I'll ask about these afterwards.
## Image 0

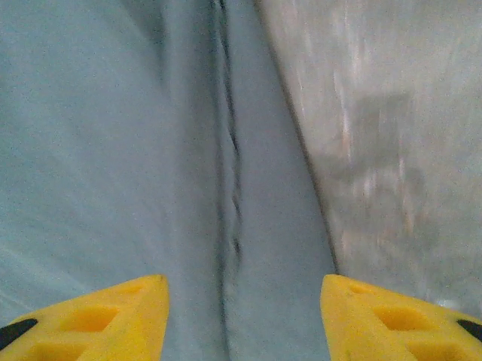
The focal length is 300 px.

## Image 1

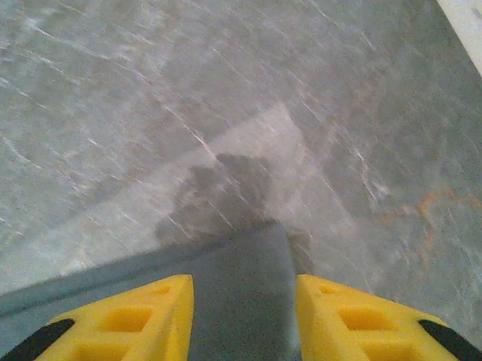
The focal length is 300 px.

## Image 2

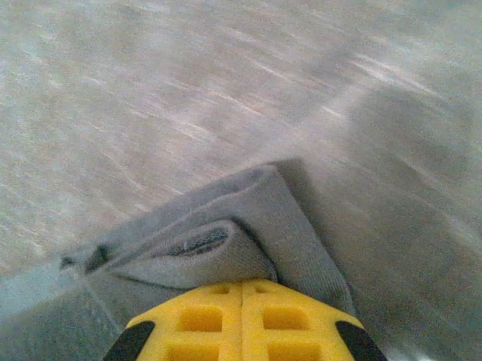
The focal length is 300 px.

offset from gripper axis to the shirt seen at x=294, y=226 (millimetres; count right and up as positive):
(14, 23)
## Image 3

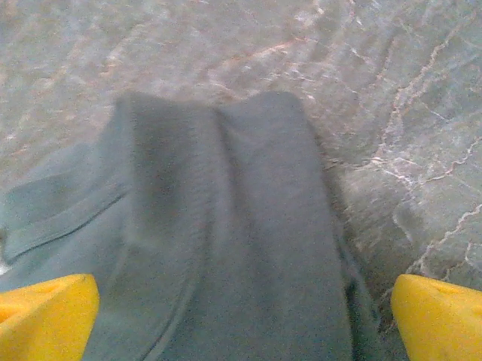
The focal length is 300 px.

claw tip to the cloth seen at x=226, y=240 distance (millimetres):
29
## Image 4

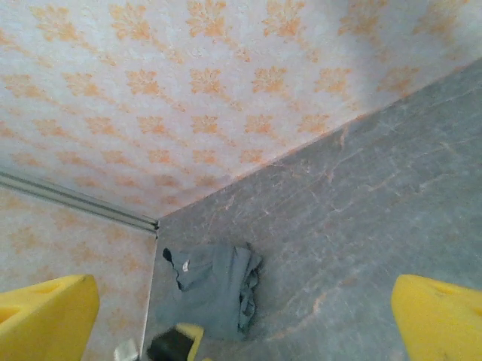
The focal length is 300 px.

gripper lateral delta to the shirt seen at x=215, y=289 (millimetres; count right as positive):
-50
